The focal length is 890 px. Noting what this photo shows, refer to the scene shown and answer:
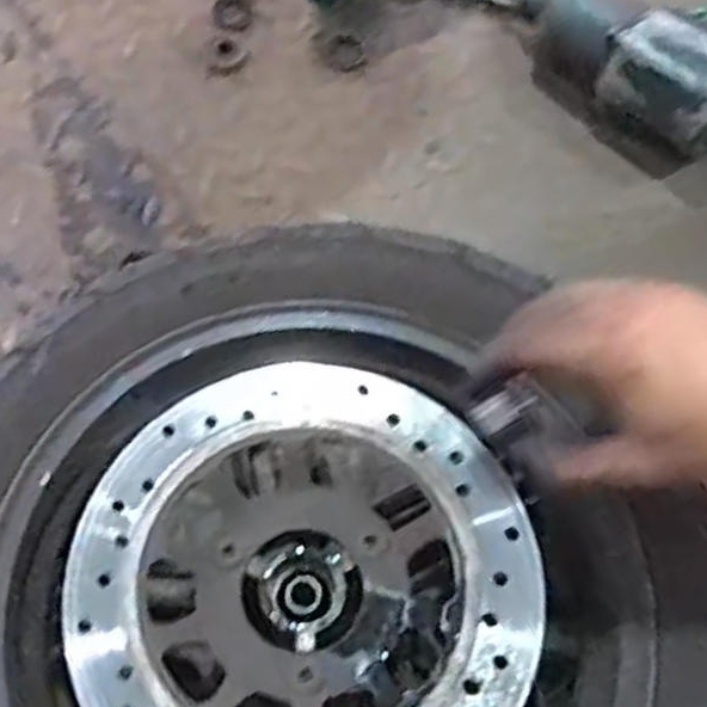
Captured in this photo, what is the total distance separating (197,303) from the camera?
1.673 feet

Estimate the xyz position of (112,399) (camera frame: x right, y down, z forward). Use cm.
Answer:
(-13.3, 2.5, 48.6)

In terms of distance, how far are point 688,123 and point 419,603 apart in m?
0.361

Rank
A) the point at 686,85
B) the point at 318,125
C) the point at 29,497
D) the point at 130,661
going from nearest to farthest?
the point at 130,661, the point at 29,497, the point at 686,85, the point at 318,125

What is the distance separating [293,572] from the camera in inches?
17.00

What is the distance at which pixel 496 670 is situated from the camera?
1.274ft

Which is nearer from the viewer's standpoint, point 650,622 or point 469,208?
point 650,622

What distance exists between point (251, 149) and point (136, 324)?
0.198 meters

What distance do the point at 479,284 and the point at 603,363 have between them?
15.6cm

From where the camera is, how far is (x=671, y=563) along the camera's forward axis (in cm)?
42.6

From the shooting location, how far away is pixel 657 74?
0.579 meters

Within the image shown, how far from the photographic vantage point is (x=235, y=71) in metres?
0.662

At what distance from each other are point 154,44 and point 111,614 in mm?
443

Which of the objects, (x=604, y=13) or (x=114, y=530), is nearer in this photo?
(x=114, y=530)

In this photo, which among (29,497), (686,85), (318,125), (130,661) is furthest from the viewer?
(318,125)

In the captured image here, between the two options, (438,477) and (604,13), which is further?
(604,13)

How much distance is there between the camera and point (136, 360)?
495mm

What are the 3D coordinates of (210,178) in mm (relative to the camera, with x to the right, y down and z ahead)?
(-101, -124, 631)

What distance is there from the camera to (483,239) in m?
0.606

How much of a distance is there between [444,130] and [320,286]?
7.53 inches

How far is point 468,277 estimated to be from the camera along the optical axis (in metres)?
0.499

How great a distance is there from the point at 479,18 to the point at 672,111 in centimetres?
16.8

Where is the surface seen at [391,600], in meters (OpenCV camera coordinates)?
(0.017, 0.115, 0.417)
